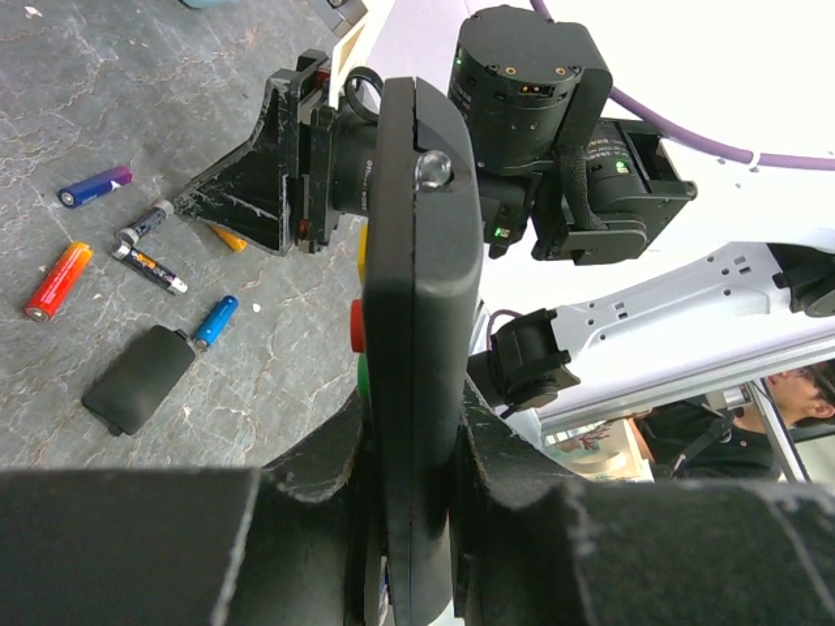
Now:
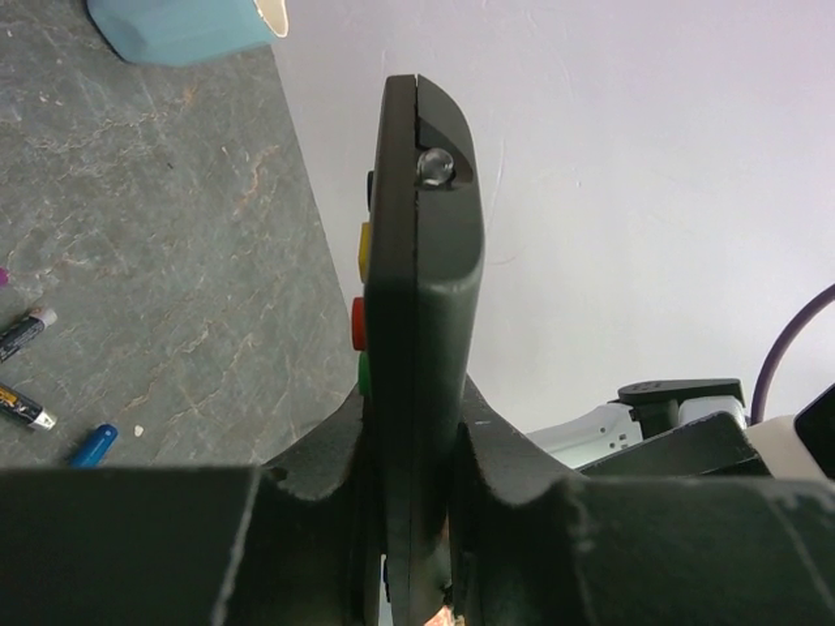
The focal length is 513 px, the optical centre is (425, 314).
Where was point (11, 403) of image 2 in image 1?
[152, 268]
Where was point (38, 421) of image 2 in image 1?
[175, 285]
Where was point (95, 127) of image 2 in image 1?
[177, 63]
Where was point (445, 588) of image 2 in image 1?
moved
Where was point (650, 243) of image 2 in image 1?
[747, 92]
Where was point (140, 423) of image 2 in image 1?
[256, 302]
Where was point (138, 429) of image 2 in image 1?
[256, 307]
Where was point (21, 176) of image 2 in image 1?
[127, 103]
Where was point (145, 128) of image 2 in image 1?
[218, 64]
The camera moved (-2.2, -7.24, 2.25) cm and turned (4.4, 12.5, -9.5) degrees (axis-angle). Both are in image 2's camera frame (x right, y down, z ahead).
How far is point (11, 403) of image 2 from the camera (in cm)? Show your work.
In image 1: (152, 268)
Lens distortion: small
With the camera's turn undone = (152, 268) rotated by (-4.4, -12.5, 9.5) degrees = (1, 242)
Disparity in y = 242 − 403 = -161 px
Pixels from centre = 242 − 314 = -72 px
Depth = (focal length × move down − pixels from centre × move ahead) / disparity = (513 × (-7.24) − (-72) × 2.25) / (-161) = (-3714.12 − (-162)) / (-161) = -3552.12 / (-161) = 22.1 cm
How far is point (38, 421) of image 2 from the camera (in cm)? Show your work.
In image 1: (175, 285)
Lens distortion: small
With the camera's turn undone = (175, 285) rotated by (-4.4, -12.5, 9.5) degrees = (26, 266)
Disparity in y = 266 − 421 = -155 px
Pixels from centre = 266 − 314 = -48 px
Depth = (focal length × move down − pixels from centre × move ahead) / disparity = (513 × (-7.24) − (-48) × 2.25) / (-155) = (-3714.12 − (-108)) / (-155) = -3606.12 / (-155) = 23.3 cm
